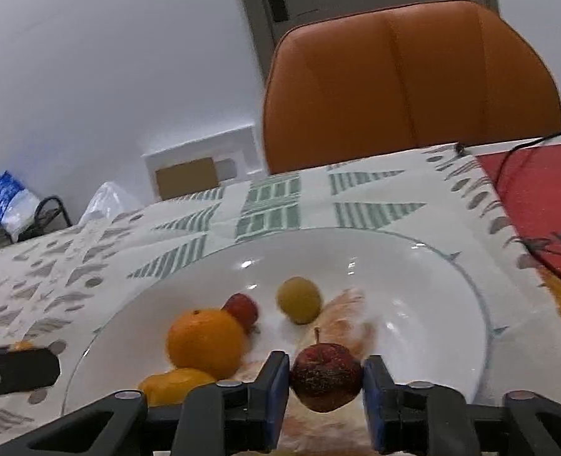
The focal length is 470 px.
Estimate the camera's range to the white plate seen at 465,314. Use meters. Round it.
Approximately 0.19 meters.

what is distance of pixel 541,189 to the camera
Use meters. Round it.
Around 0.36 meters.

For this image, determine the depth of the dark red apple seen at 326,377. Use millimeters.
Around 120 millimeters.

